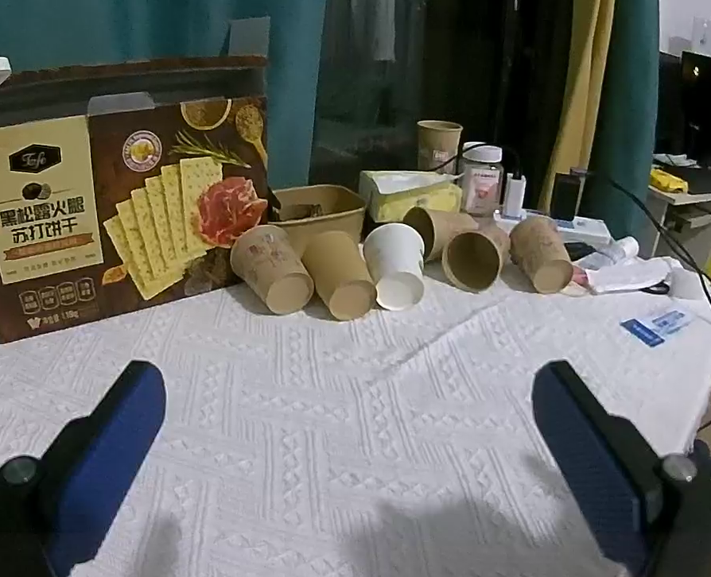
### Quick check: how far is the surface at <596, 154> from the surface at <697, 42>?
45.1 in

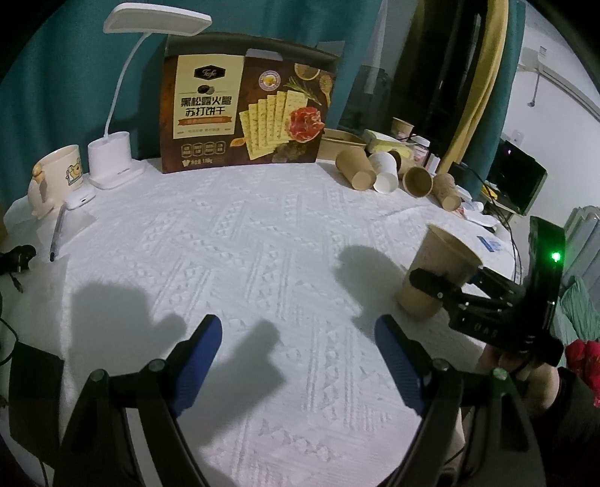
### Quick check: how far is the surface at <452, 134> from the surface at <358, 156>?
34.0 in

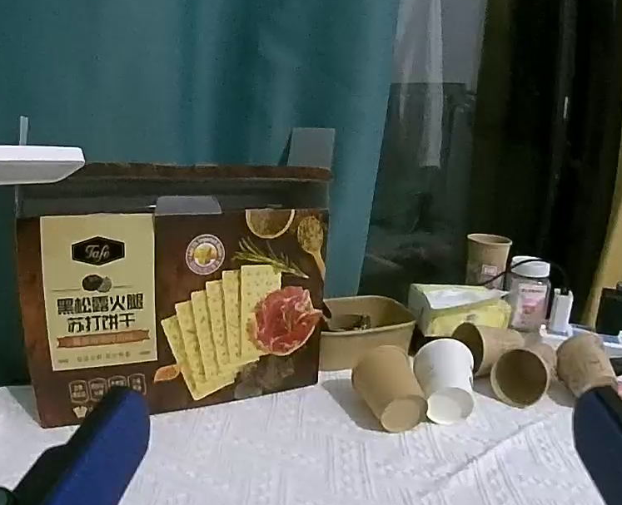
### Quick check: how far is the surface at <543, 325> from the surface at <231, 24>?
25.0 in

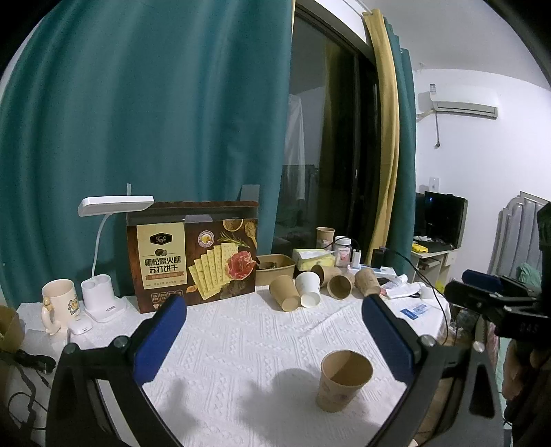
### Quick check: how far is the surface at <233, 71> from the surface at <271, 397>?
31.7 in

